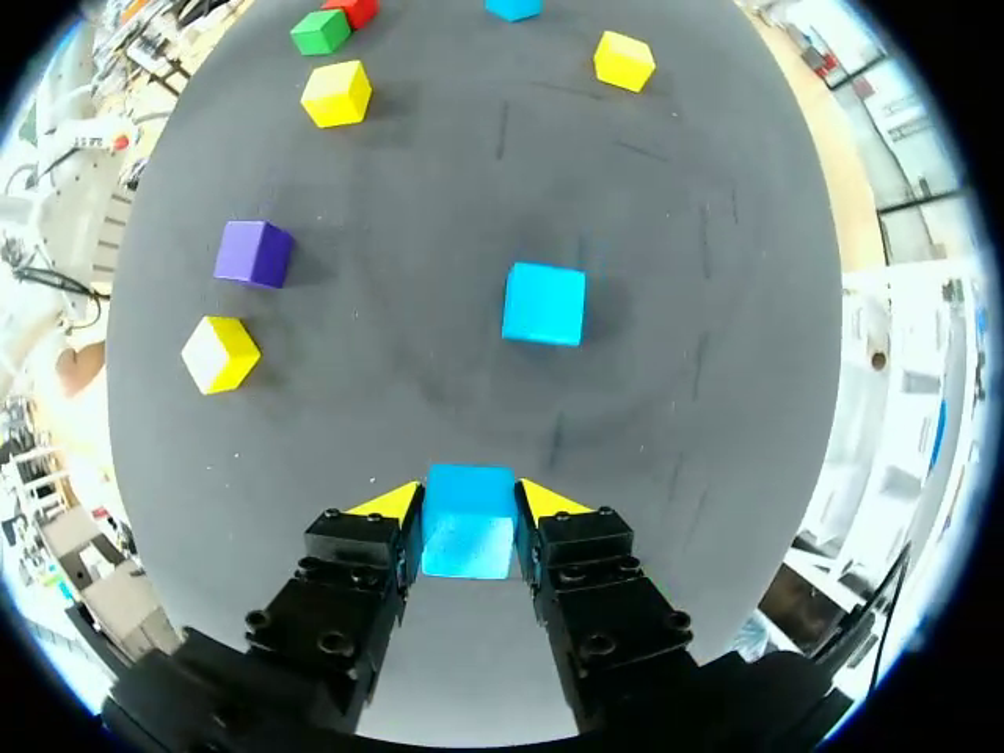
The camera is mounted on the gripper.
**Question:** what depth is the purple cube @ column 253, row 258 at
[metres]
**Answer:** It's about 0.124 m away.

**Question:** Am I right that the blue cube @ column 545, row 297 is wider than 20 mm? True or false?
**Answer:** true

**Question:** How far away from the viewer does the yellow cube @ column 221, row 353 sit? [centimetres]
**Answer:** Around 12.5 cm.

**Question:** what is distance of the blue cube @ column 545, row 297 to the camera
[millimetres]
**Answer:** I'd estimate 127 mm.

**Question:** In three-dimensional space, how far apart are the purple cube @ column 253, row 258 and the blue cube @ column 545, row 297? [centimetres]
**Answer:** That's roughly 13.5 cm.

